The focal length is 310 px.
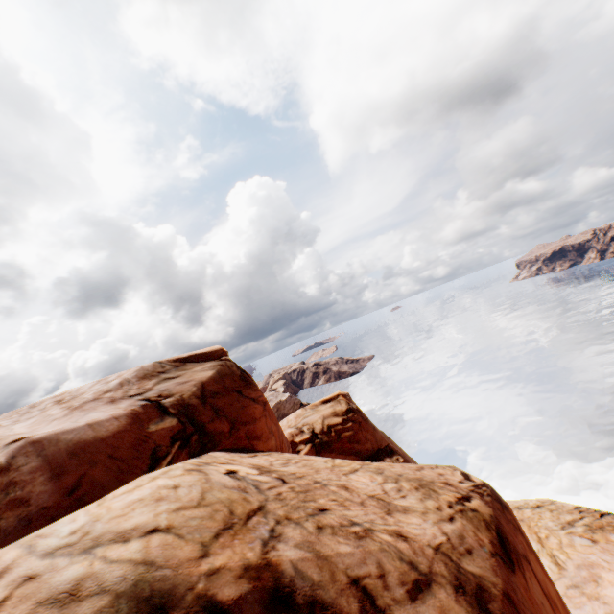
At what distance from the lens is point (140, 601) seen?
9.30 feet

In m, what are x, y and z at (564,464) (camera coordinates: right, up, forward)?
(30.91, -18.94, 36.84)

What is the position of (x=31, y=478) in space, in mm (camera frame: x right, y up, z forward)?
(-5334, -3312, 5938)

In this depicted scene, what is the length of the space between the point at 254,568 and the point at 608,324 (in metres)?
98.4

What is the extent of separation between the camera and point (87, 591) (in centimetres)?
285

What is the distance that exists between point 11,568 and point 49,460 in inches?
160

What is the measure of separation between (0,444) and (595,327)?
101 metres

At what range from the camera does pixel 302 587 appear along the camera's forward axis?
349 centimetres

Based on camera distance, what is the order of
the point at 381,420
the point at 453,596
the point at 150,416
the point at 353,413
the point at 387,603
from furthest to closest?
the point at 381,420 > the point at 353,413 > the point at 150,416 > the point at 453,596 > the point at 387,603

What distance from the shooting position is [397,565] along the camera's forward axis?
4.30 m

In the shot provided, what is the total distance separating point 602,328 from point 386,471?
91.2 m

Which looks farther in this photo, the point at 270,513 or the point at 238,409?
the point at 238,409

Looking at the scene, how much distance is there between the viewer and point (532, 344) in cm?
7856

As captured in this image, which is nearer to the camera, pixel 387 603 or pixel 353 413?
pixel 387 603

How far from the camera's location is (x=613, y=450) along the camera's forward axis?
36.0 metres

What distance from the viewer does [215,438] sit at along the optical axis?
31.1 ft

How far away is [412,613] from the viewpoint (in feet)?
12.0

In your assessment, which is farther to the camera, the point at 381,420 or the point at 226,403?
the point at 381,420

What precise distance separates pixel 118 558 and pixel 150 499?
1.31 meters

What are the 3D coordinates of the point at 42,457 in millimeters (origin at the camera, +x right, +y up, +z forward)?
(-5532, -3143, 6426)

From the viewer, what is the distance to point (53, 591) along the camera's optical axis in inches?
112

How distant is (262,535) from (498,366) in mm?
85031

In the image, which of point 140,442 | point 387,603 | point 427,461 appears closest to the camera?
point 387,603
